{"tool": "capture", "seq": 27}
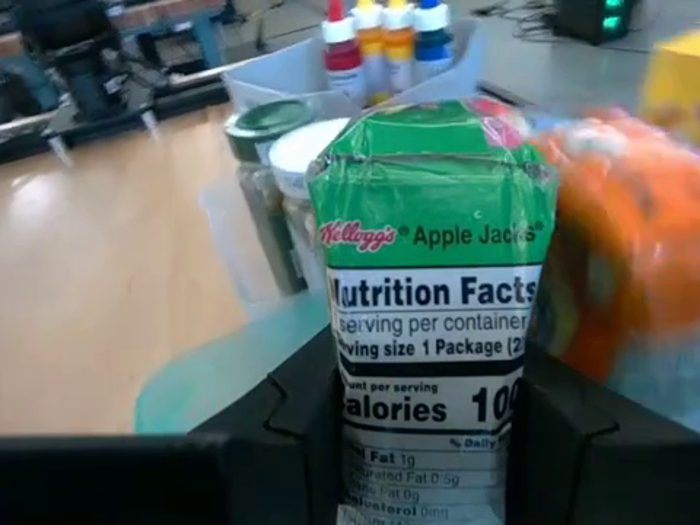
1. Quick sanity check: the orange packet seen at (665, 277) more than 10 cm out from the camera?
no
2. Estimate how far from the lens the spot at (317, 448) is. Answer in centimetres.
6.7 cm
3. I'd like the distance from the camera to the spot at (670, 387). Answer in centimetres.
8.3 cm
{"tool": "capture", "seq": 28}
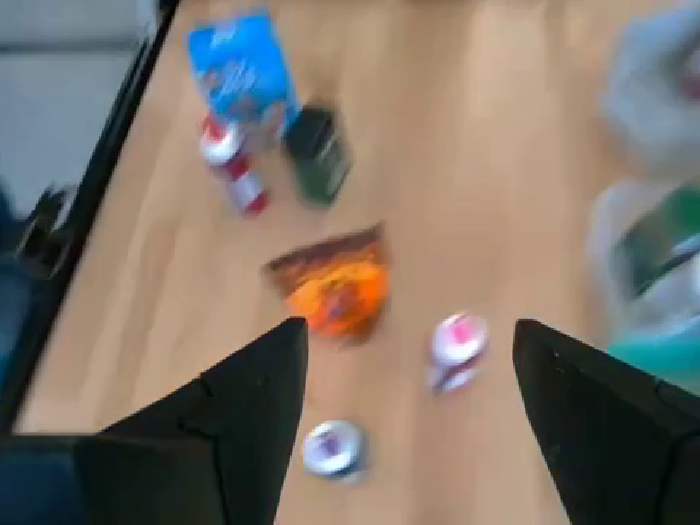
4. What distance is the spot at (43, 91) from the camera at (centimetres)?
175.9 cm
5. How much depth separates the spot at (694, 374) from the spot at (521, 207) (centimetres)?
12.3 cm
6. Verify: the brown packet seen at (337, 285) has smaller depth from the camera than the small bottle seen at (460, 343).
no
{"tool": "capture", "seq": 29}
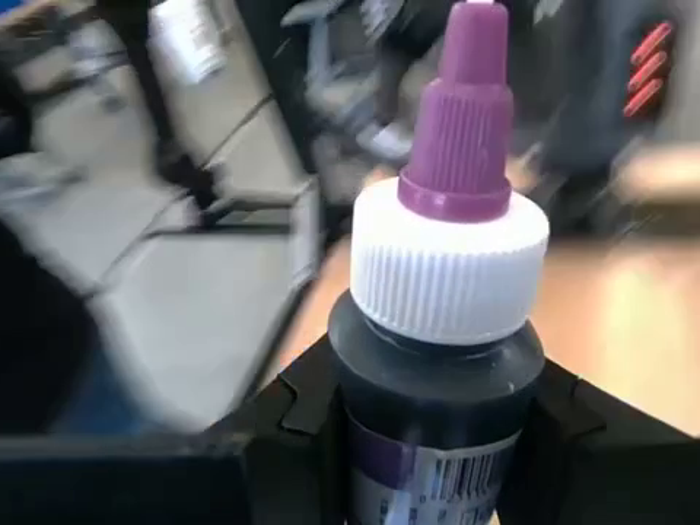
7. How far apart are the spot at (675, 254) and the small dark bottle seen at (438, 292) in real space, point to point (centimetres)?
64.4 cm
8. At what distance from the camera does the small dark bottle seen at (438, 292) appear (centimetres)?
5.9 cm
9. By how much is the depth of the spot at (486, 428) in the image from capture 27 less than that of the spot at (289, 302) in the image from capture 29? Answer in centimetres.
62.1 cm
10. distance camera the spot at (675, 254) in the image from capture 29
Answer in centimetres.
56.7 cm
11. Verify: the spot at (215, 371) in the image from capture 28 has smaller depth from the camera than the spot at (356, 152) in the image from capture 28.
yes
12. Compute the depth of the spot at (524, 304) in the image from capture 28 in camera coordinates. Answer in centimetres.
39.6 cm
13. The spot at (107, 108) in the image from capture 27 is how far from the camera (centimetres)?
57.9 cm
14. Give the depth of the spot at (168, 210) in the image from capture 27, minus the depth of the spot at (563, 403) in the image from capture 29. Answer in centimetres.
33.3 cm
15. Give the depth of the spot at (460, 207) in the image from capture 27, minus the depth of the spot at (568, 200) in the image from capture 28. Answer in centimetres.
-36.5 cm
